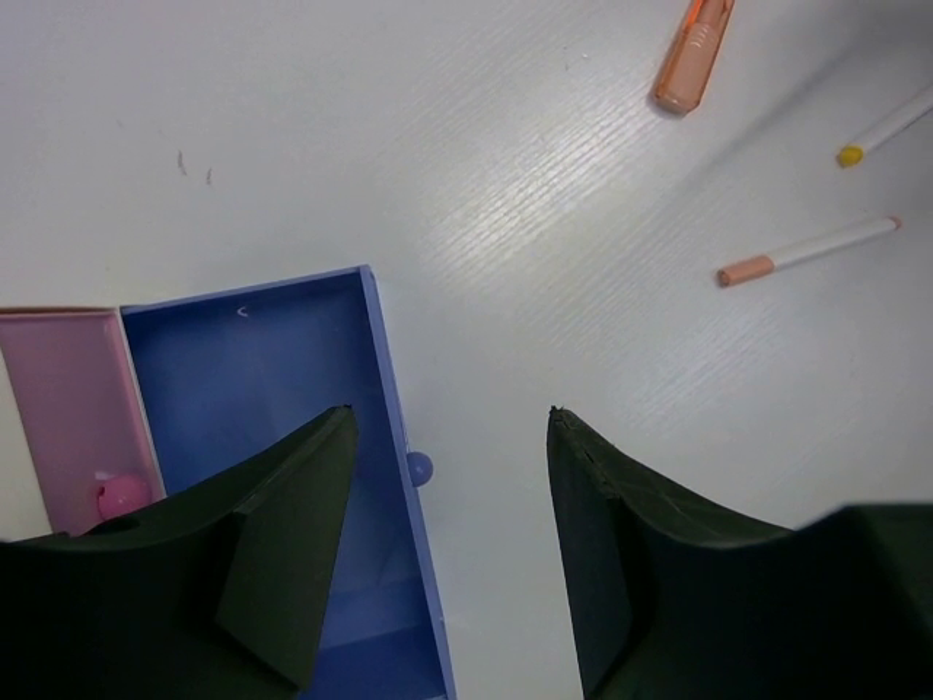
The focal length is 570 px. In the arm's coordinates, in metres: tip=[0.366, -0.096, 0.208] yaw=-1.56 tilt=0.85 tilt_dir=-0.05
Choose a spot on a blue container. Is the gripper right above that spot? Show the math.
Blue container: at (238, 365)
Where the gripper would land: (438, 372)
Gap right in the picture: about -0.117 m
Gap up in the picture: about 0.006 m
Picture right, in the arm's axes = (cos(yaw), sin(yaw)) = (cos(-1.56), sin(-1.56)) = (0.011, -1.000)
Picture up, in the arm's axes = (-sin(yaw), cos(yaw)) = (1.000, 0.011)
Move = gap right * picture right + gap up * picture up = -0.117 * (0.011, -1.000) + 0.006 * (1.000, 0.011) = (0.005, 0.117) m
Target = tip + move = (0.366, -0.096) + (0.005, 0.117) = (0.371, 0.021) m
Distance to move = sqrt(0.005^2 + 0.117^2) = 0.117 m
Lined up (within 0.02 m)? 0.117 >= 0.02, so no
